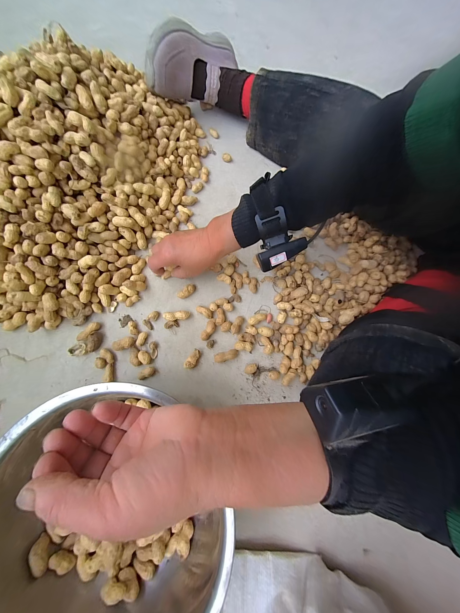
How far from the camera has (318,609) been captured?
21.3cm

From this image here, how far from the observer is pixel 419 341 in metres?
0.230

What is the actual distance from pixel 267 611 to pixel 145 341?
0.358 m

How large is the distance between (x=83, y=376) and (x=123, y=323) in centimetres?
9.6

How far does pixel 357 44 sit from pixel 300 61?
0.841 feet

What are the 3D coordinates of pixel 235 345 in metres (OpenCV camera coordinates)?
(0.008, 0.063, 0.329)

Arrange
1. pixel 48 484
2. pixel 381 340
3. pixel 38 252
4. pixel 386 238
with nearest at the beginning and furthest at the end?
1. pixel 48 484
2. pixel 381 340
3. pixel 38 252
4. pixel 386 238

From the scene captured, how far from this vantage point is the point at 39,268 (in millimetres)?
297

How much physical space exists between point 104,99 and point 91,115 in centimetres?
3.1

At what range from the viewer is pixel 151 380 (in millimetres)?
316

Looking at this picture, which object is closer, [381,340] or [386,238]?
[381,340]

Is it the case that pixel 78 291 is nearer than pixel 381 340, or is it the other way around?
pixel 381 340

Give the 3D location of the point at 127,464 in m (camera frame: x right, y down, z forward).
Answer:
(-0.060, 0.092, 0.119)

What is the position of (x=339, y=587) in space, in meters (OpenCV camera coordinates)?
(0.126, 0.323, 0.236)

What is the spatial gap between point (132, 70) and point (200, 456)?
2.302 feet

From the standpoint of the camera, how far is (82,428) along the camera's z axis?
150 mm

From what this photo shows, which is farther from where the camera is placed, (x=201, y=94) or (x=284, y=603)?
(x=201, y=94)

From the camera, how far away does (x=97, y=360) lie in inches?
12.28

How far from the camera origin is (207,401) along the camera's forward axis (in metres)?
0.313

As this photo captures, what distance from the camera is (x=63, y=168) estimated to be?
0.303m

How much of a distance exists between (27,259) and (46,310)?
7.8cm

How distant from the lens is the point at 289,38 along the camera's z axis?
1.946 ft

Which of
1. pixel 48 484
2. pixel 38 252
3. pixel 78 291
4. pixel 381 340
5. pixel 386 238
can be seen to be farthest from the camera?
pixel 386 238
